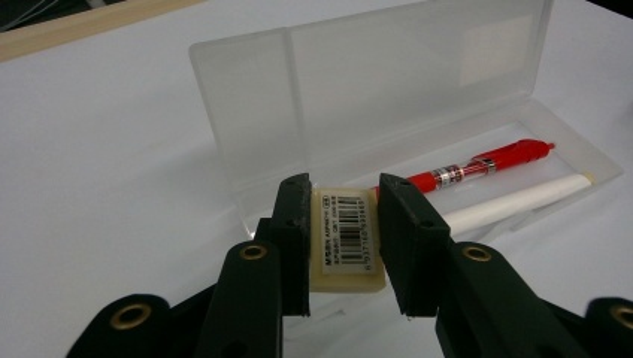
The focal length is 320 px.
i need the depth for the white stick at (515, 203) 0.176 m from the camera.
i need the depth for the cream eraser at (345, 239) 0.089 m from the camera.
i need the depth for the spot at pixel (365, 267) 0.085 m from the camera.
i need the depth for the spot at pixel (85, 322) 0.144 m from the camera.
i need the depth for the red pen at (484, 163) 0.196 m from the camera.
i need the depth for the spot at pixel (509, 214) 0.175 m from the camera.
